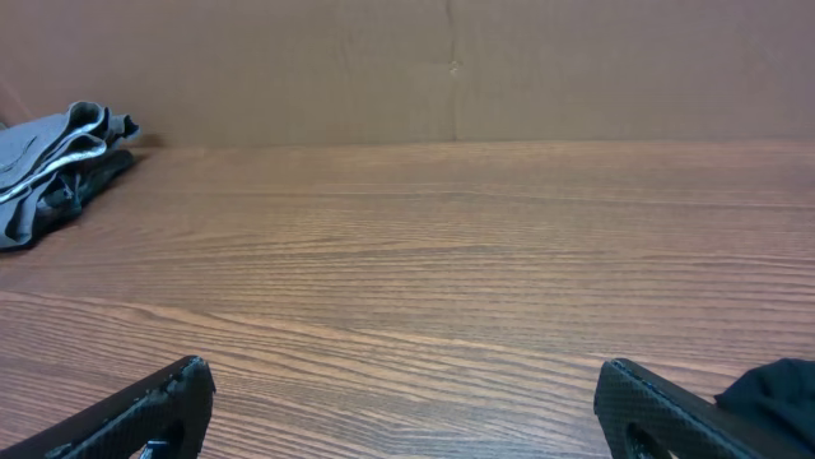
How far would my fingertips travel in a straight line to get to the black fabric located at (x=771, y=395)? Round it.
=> roughly 26 cm
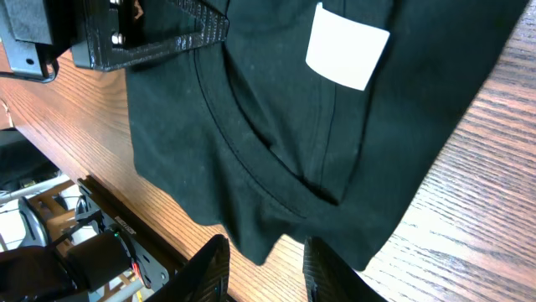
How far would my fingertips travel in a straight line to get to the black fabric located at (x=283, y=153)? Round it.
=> roughly 10 cm
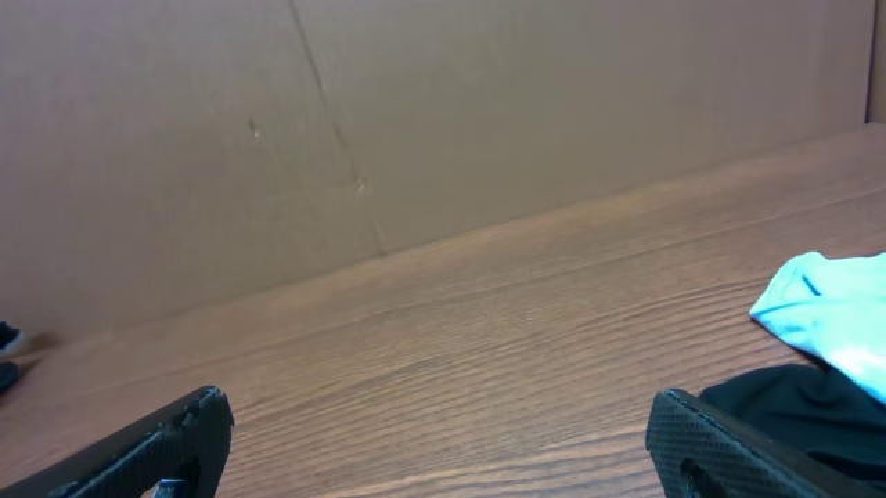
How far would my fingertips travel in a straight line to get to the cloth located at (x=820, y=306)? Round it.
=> roughly 33 cm
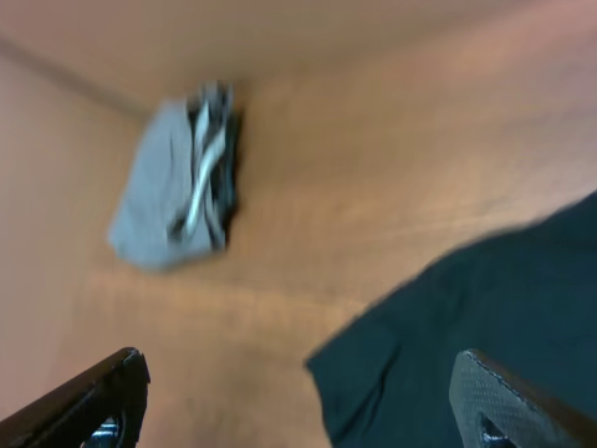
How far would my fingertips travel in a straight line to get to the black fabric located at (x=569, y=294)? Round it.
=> roughly 33 cm
